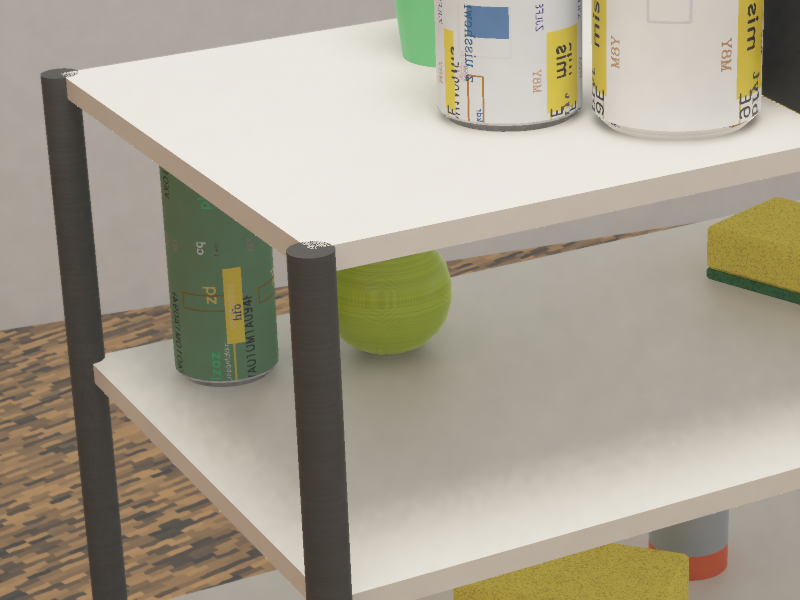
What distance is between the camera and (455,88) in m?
0.964

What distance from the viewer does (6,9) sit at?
4529 mm

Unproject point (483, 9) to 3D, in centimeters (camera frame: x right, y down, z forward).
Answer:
(3.6, -12.6, 94.1)

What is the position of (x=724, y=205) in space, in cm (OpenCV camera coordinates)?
(78.6, -22.9, 526.3)

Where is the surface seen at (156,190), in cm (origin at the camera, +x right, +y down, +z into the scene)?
(-53.5, -24.1, 477.5)

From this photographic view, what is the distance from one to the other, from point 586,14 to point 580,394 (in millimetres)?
213

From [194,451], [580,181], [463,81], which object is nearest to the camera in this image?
[580,181]

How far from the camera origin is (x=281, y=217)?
34.21 inches

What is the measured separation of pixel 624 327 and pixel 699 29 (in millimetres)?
263

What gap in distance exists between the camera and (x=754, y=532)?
125.5 cm

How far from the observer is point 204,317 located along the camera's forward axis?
3.533ft

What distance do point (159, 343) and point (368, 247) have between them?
0.329 m

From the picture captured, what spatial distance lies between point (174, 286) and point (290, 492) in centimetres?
15.0

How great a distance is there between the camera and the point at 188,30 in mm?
4673

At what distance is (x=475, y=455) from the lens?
1012 mm

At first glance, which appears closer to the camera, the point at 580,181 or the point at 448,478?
the point at 580,181

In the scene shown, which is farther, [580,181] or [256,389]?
[256,389]

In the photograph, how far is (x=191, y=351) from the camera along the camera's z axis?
3.570 ft

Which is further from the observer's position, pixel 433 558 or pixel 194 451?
pixel 194 451

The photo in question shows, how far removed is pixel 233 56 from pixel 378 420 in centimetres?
20.1

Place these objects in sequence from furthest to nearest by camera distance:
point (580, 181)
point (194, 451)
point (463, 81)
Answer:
point (194, 451) > point (463, 81) > point (580, 181)

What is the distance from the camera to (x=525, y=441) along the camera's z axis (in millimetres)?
1024

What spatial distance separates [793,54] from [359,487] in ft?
0.901
